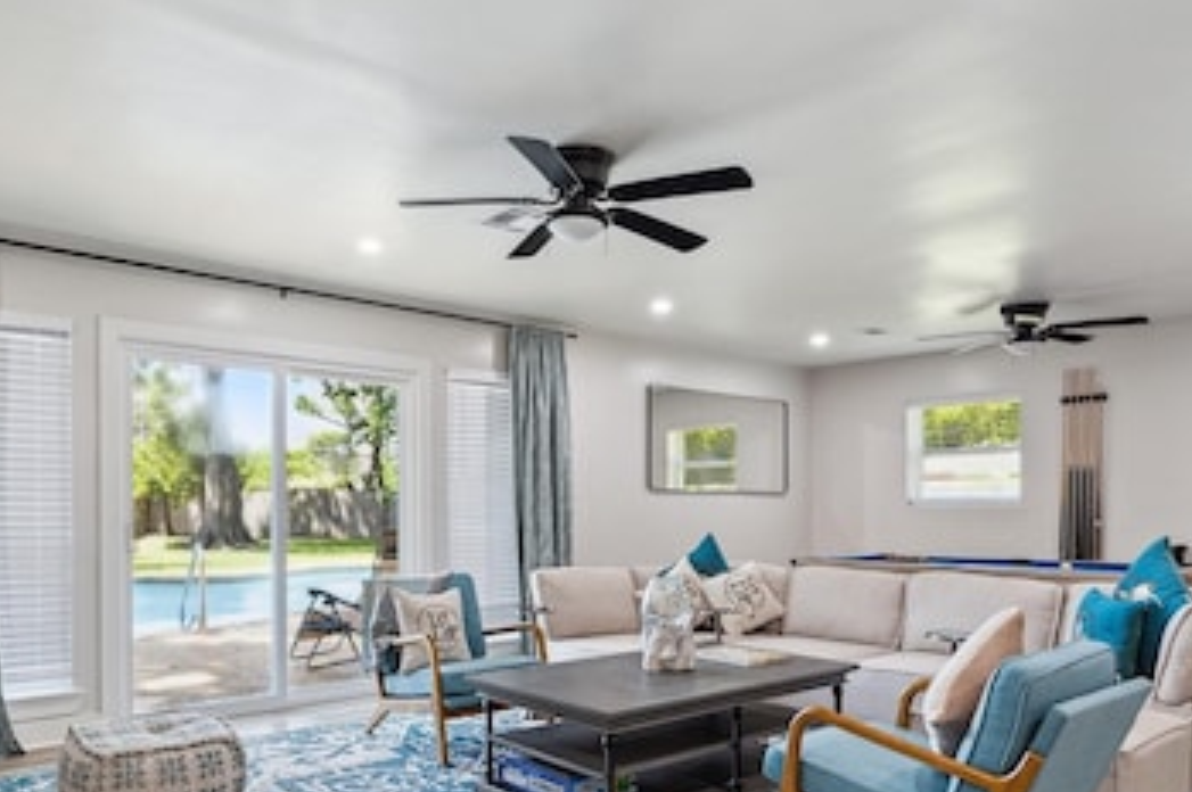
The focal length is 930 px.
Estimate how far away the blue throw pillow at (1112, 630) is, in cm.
362.1
